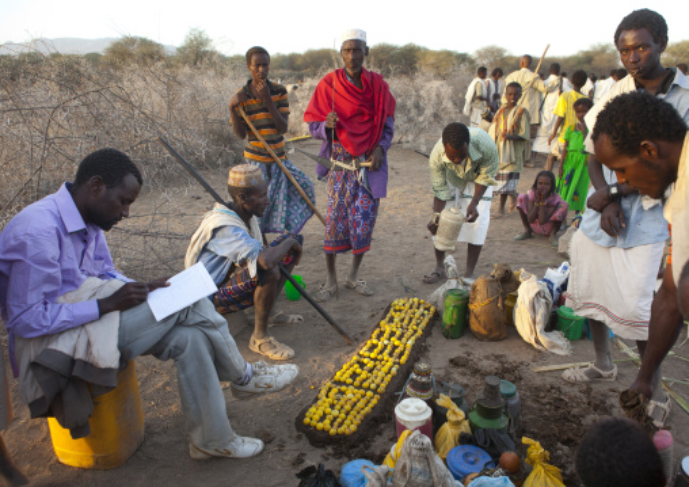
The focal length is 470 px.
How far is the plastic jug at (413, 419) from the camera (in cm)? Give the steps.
Edge pixels: (397, 403), (431, 440)
Actual span ≈ 26.6 cm
Apparent span = √((431 - 397)² + (440 - 403)²) = 50 px
Distance from the camera = focal length · actual span / apparent span = 470 · 26.6 / 50 = 250.0 cm
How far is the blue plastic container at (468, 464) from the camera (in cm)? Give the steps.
Edge pixels: (449, 470), (486, 451)
Actual span ≈ 20.3 cm
Apparent span = √((486 - 449)² + (470 - 451)²) = 42 px
Distance from the camera = focal length · actual span / apparent span = 470 · 20.3 / 42 = 227.2 cm
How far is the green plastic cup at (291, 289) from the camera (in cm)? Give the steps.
Edge pixels: (294, 274), (294, 301)
Actual span ≈ 27.5 cm
Apparent span = 301 - 274 = 27 px
Distance from the camera = focal length · actual span / apparent span = 470 · 27.5 / 27 = 478.7 cm
